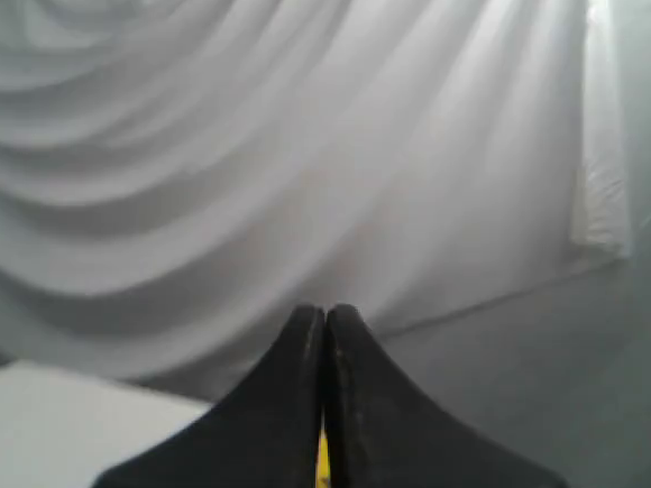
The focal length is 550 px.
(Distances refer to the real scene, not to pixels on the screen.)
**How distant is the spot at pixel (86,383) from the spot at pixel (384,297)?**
About 0.63 m.

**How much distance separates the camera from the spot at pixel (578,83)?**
About 1.06 m.

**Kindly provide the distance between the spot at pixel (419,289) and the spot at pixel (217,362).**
About 0.54 m.

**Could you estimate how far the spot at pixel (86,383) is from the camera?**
About 1.03 m.

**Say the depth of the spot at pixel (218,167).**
About 1.31 m.

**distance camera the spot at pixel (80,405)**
About 0.94 m.

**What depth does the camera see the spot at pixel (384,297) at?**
About 1.25 m.

